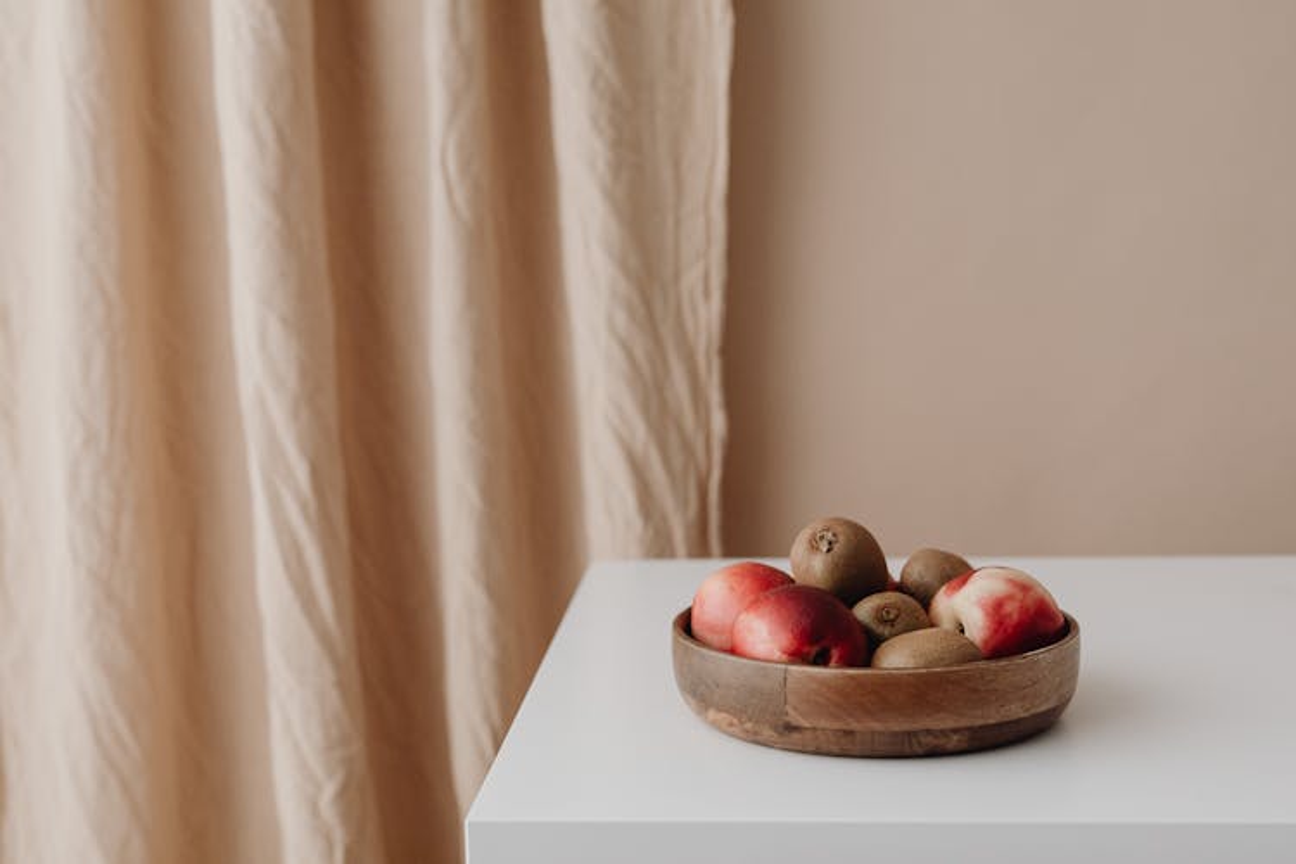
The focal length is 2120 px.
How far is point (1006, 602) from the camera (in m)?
1.227
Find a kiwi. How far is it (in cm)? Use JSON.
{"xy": [925, 650], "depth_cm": 118.2}
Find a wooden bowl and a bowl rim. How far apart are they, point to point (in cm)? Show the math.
Wooden bowl: at (878, 698), depth: about 116.9 cm
Bowl rim: at (868, 669), depth: about 116.8 cm
Gap in the image plane: about 1.7 cm
Depth gap = 116.9 - 116.8 = 0.1 cm
Distance = sqrt(gap in the image plane^2 + depth gap^2) = sqrt(1.7^2 + 0.1^2) = 1.7 cm
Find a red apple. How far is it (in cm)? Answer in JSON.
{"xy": [800, 629], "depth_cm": 119.4}
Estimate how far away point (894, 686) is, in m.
1.166
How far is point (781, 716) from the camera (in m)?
1.189
